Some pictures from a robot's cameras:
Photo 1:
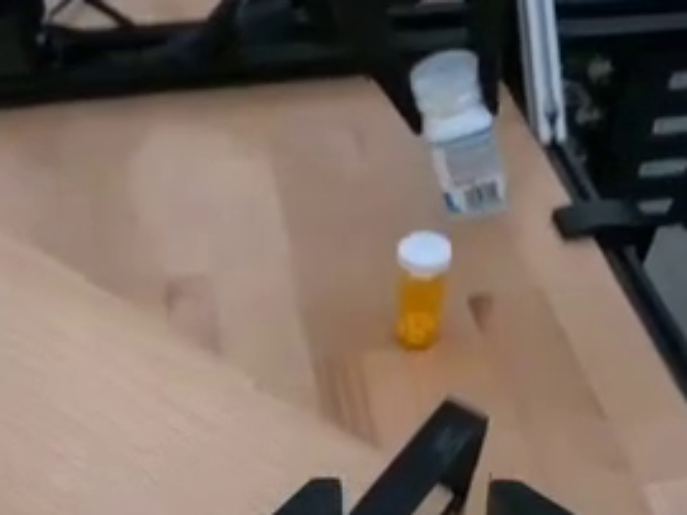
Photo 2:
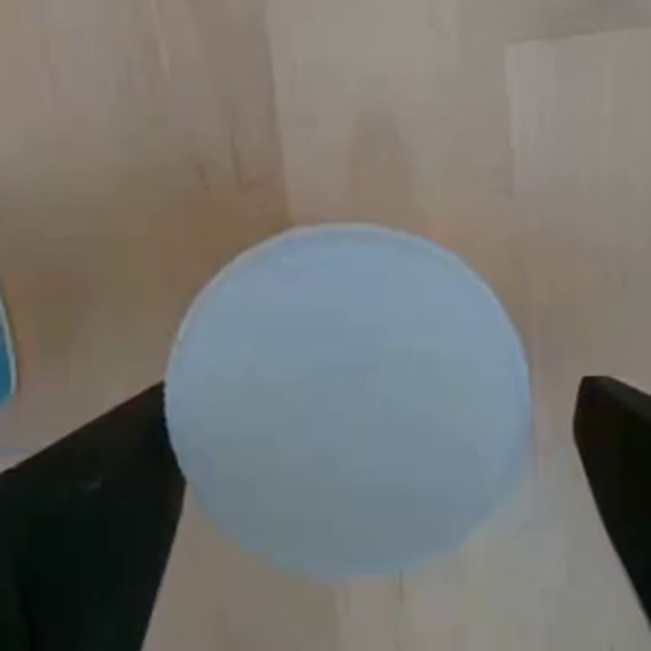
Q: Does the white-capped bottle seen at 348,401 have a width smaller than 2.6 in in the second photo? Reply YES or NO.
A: YES
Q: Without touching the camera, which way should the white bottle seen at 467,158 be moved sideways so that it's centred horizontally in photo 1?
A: left
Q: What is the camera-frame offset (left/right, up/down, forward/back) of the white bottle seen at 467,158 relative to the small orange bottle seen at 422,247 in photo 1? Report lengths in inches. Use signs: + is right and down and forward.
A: (1.3, -2.3, 2.2)
